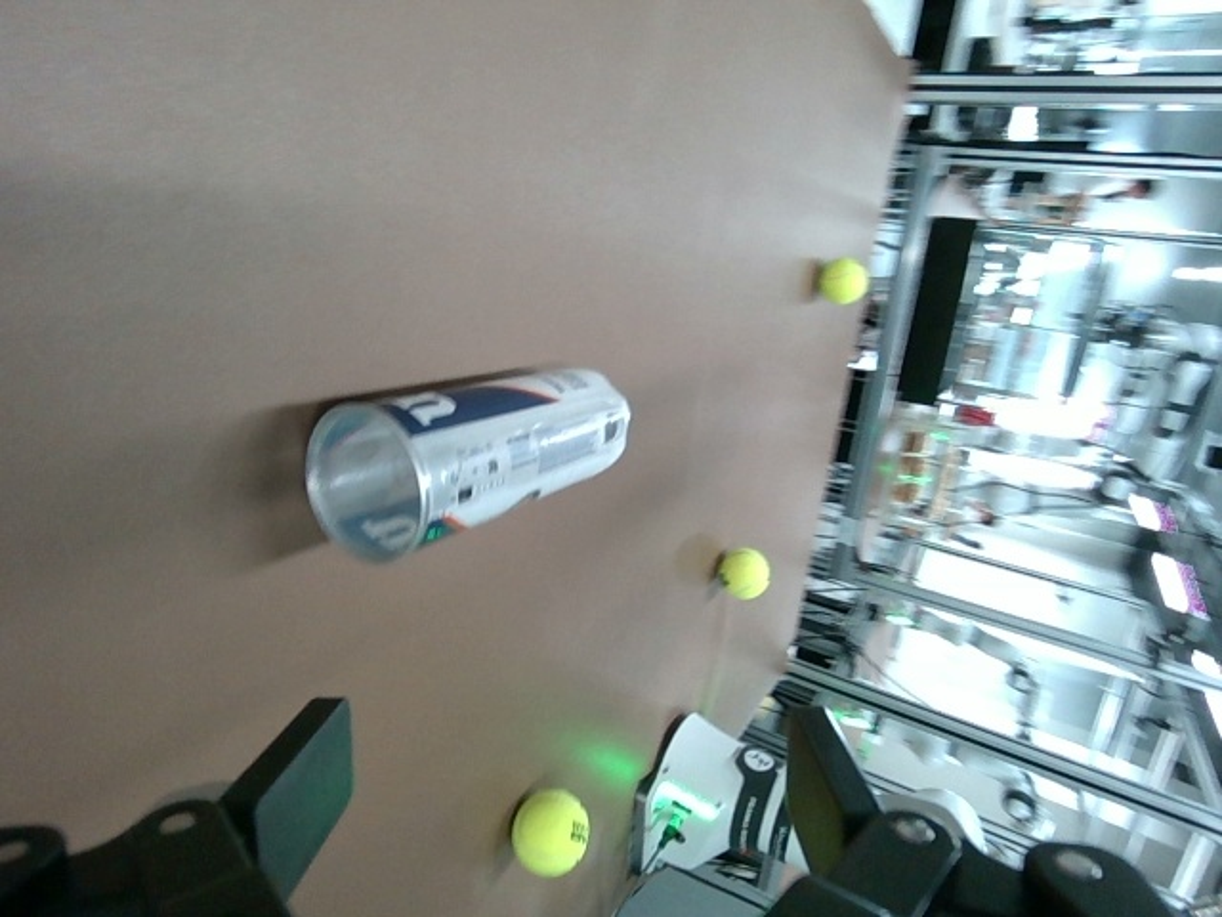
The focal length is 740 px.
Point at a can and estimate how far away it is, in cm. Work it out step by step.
Location: (470, 459)
Edges: (451, 384), (485, 521)
Size in pixels = sqrt((485 - 451)^2 + (521 - 384)^2) = 141 px
Physical size ≈ 7.5 cm
Depth = focal length * physical size / size in pixels = 740 * 7.5 / 141 = 39.4 cm
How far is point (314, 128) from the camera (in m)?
0.318
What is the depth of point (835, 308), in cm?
122.4
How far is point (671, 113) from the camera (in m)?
0.590
